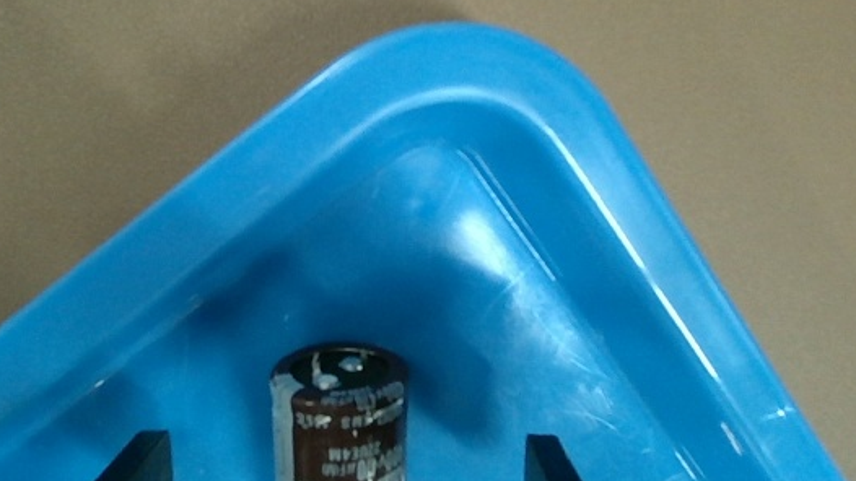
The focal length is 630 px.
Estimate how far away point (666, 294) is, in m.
0.127
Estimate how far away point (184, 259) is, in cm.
11.5
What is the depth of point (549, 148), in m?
0.120
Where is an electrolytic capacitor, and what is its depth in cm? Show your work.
Location: (337, 460)
Endpoints: (275, 470), (405, 465)
Apparent size = sqrt((405 - 275)^2 + (470 - 465)^2) = 130 px
Real size: about 2.8 cm
Depth = focal length * real size / apparent size = 630 * 2.8 / 130 = 13.6 cm
